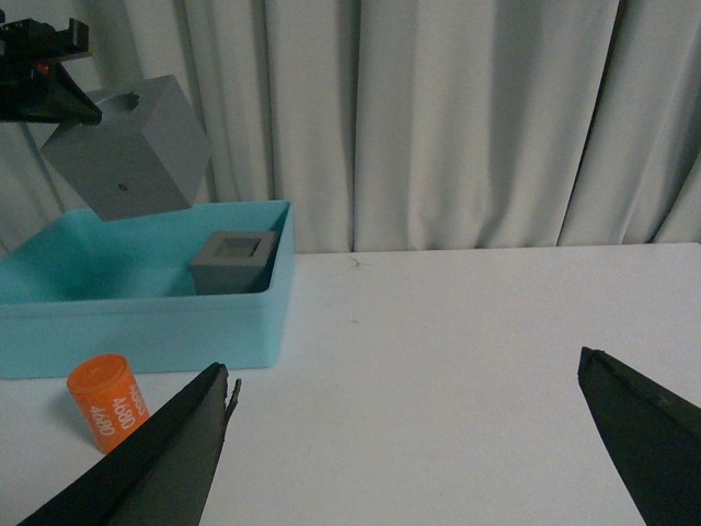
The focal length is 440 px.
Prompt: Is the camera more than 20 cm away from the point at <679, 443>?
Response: no

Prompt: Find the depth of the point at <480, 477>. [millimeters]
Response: 362 mm.

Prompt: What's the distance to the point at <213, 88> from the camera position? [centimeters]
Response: That's 54.8 cm.

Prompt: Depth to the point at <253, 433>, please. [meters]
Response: It's roughly 0.405 m from the lens.

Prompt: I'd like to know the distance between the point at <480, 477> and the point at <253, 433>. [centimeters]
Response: About 20.5 cm apart.

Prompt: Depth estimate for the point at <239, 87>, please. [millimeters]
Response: Somewhere near 542 mm.

